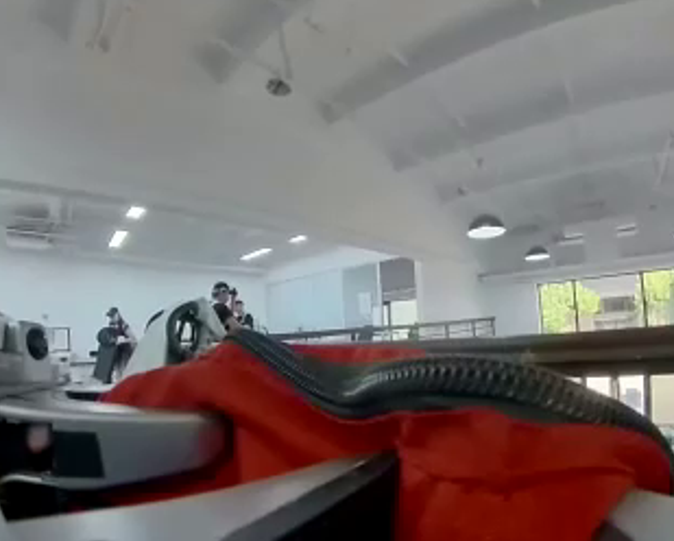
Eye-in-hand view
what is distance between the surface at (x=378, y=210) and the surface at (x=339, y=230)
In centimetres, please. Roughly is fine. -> ~88 cm
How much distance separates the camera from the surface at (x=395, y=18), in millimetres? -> ~2742 mm
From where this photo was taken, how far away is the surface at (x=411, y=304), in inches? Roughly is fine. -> ~254 in
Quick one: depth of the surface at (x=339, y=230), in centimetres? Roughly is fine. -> ~458 cm
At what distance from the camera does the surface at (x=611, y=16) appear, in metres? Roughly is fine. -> ~1.98 m
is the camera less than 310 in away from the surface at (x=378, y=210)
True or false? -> True
